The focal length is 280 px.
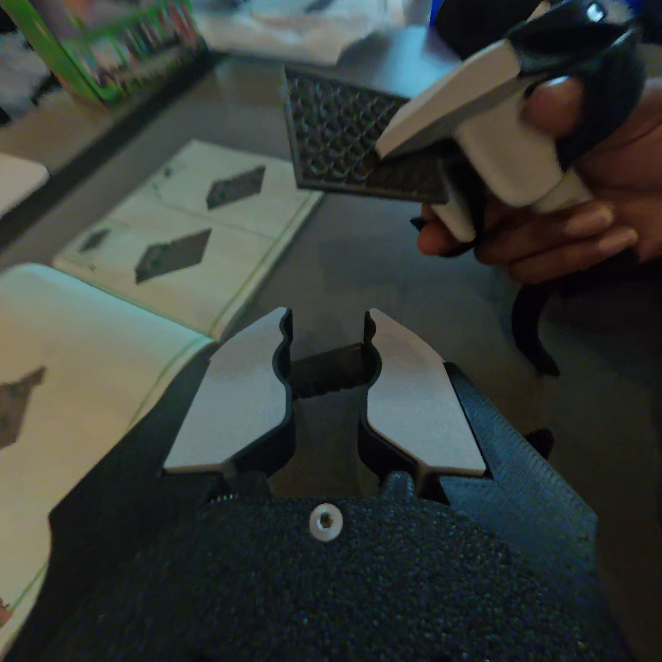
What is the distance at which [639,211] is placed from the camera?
5.48 inches

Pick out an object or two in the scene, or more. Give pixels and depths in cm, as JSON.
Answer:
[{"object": "dark studded plate", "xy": [343, 132], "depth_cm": 10.1}, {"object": "open instruction booklet", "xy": [193, 229], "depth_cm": 25.2}, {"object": "small dark brick", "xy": [328, 370], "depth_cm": 13.3}, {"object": "table", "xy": [394, 279], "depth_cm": 21.9}]

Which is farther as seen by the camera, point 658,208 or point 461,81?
point 658,208

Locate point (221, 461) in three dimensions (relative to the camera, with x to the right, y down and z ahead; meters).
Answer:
(-0.025, 0.029, 0.062)

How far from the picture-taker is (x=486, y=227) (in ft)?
0.54

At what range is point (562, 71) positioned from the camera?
0.342 ft

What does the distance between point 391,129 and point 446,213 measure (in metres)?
0.05

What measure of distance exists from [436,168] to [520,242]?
69mm

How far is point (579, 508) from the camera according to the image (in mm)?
139

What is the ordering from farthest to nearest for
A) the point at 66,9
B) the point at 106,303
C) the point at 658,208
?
the point at 66,9, the point at 106,303, the point at 658,208

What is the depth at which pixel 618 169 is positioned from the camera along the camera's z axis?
13.0 centimetres

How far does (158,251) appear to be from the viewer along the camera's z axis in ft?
0.80

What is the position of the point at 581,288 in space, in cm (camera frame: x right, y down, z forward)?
(18.4, -3.2, 20.4)

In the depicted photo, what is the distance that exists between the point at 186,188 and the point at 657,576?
0.43 meters

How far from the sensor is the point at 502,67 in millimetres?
97

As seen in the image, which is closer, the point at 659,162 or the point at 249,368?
the point at 249,368

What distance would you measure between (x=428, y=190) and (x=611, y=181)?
10.2 centimetres

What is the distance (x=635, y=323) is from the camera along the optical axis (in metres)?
0.19
